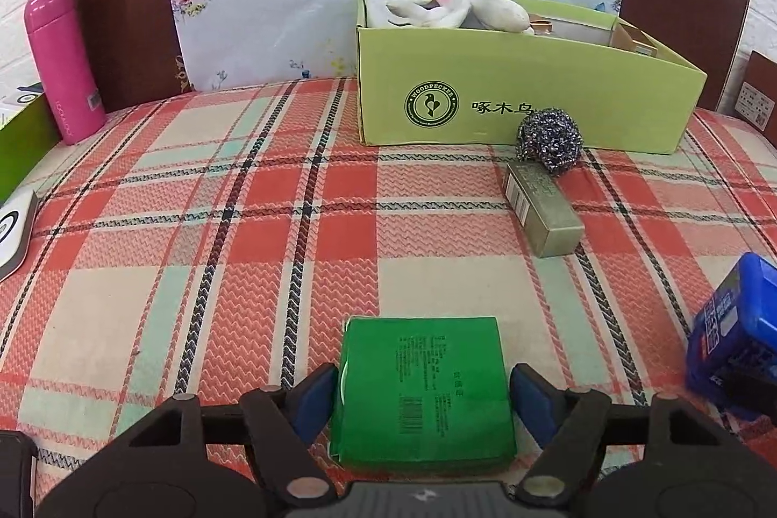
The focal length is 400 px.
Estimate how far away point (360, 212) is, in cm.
22.6
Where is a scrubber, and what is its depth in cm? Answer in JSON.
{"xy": [550, 140], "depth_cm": 21.6}
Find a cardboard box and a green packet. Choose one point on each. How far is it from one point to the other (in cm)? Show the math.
Cardboard box: at (538, 93), depth ≈ 24.9 cm
Green packet: at (425, 394), depth ≈ 13.2 cm
Gap across the image ≈ 18.3 cm
Depth gap = 24.9 - 13.2 = 11.7 cm
Distance = √(gap across the image² + depth gap²) = √(18.3² + 11.7²) = 21.7 cm
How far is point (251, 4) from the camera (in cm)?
30.4
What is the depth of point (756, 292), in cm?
12.8
